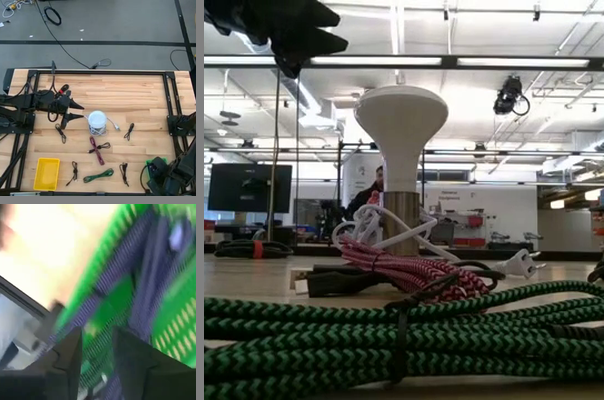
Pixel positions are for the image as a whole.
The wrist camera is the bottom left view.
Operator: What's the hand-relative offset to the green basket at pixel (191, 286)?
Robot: right by 0.099m; up by 0.010m; forward by 0.075m
